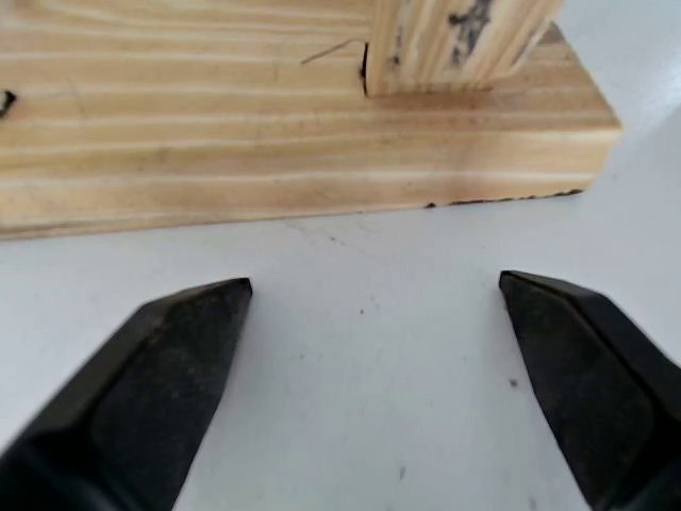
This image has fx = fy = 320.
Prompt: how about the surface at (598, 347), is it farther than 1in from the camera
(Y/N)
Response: Y.

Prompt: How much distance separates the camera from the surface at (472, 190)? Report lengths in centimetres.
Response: About 11.4cm from the camera.

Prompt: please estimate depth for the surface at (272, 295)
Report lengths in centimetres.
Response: About 9.9cm.

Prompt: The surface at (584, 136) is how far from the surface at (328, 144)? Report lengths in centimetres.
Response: Somewhere around 8.2cm.

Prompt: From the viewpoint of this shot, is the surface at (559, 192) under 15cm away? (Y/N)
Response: Y.

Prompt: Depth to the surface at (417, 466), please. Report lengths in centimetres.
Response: 7.9cm from the camera.

